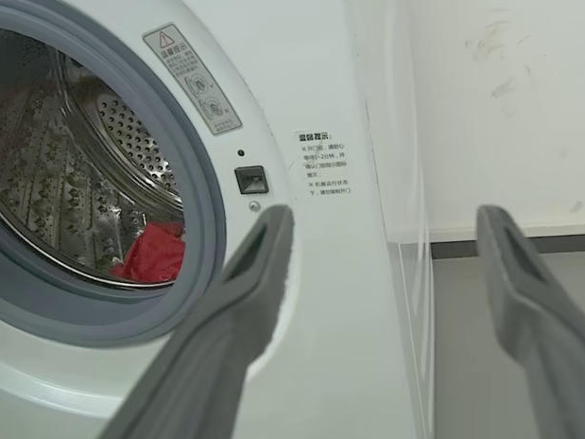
Seen from the camera, pixel (415, 68) lies at a depth of 0.836 m.
In camera coordinates, pixel (449, 314) has a depth of 0.869 m.
The camera sees pixel (325, 339) at a depth of 0.405 m.
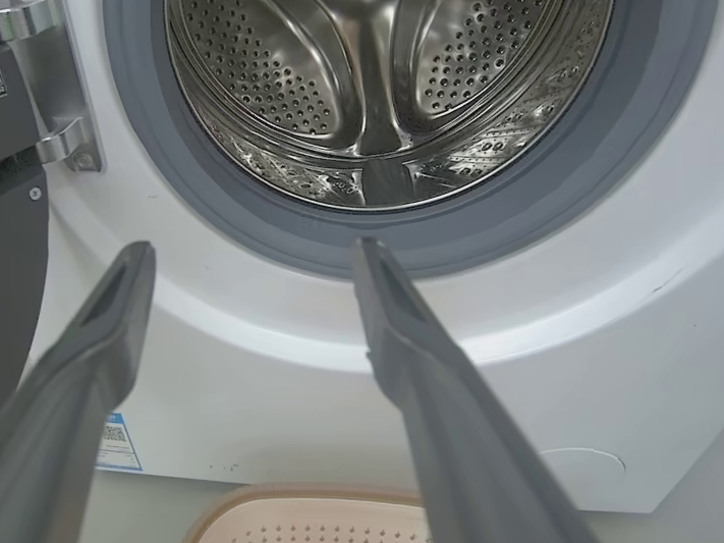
Seen from the camera, pixel (490, 203) lies at a depth of 0.397 m.
In camera coordinates, pixel (688, 504) has a depth of 0.622 m.
The camera sees pixel (249, 39) at a depth of 0.641 m.
